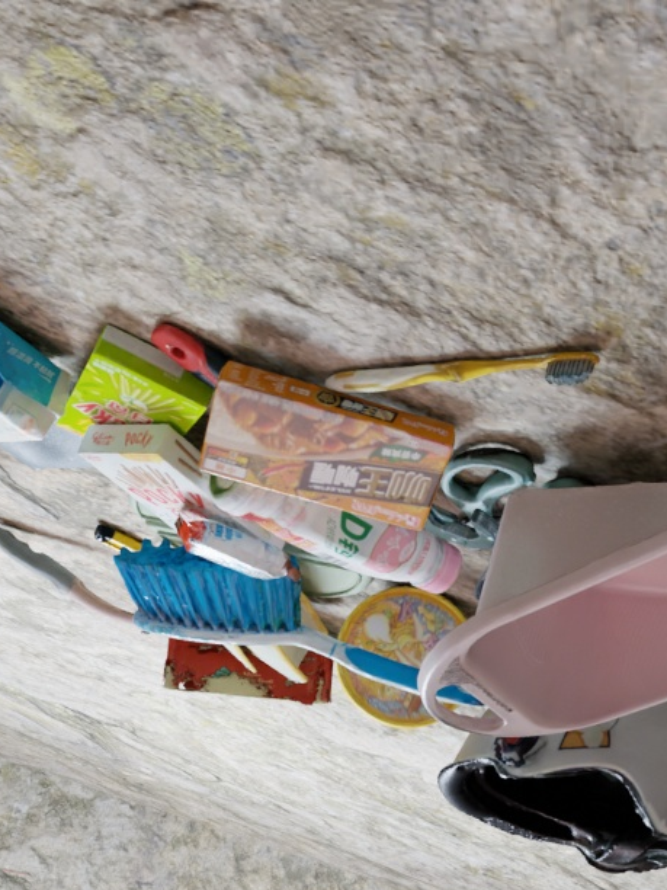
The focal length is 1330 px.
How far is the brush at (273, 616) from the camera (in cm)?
106.7
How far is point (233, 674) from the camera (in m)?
1.299
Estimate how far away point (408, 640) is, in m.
1.106
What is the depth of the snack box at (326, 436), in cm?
85.7
